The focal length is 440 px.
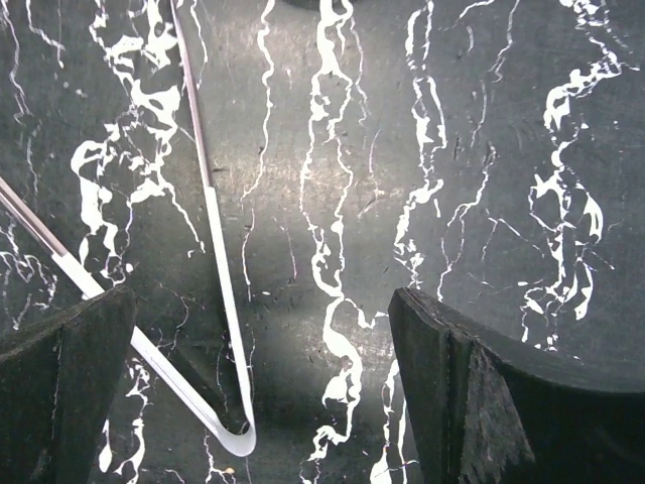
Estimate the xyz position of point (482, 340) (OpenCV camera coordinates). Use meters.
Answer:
(0.035, 0.022, 0.098)

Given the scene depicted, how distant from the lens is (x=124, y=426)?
0.240m

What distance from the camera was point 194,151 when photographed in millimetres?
247

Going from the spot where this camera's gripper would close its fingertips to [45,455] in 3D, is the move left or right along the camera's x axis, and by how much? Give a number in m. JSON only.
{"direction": "left", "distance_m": 0.038}

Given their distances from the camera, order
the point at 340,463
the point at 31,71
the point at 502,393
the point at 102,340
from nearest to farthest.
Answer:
the point at 502,393, the point at 102,340, the point at 31,71, the point at 340,463

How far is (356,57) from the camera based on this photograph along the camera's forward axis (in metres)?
0.265

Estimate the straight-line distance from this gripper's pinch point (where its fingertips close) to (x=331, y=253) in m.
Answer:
0.119

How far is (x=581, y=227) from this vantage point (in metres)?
0.294

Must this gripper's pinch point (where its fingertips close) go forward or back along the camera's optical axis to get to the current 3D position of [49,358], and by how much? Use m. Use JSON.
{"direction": "back", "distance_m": 0.059}

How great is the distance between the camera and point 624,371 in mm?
301

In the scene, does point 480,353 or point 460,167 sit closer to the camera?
point 480,353

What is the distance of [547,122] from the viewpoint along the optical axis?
11.40 inches

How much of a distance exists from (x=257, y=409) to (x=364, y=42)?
22.9 centimetres

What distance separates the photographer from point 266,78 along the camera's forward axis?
255 mm

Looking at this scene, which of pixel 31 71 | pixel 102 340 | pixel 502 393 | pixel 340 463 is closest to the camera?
pixel 502 393

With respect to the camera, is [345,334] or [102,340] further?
[345,334]

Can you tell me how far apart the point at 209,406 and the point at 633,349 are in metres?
0.276

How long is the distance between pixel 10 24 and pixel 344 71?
19.0 centimetres

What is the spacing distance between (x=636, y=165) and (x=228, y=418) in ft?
1.004

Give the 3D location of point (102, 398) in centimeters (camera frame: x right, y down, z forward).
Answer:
(-6.2, 4.5, 11.8)

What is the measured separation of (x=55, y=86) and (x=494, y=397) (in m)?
0.262

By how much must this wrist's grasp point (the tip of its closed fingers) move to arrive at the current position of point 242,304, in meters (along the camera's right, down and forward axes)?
(-0.026, 0.018, 0.105)

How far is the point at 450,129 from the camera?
0.909 ft

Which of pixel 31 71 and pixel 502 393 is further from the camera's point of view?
pixel 31 71

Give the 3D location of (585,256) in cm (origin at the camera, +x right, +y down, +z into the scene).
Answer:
(16.9, 1.0, 29.5)

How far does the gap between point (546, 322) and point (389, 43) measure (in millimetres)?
201

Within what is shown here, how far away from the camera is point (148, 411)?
0.243 metres
